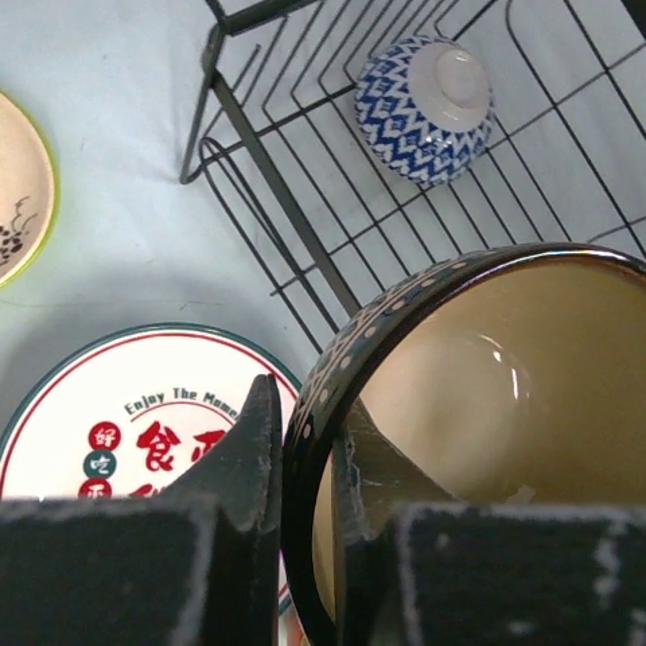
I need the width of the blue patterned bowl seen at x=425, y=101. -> 4.1 in
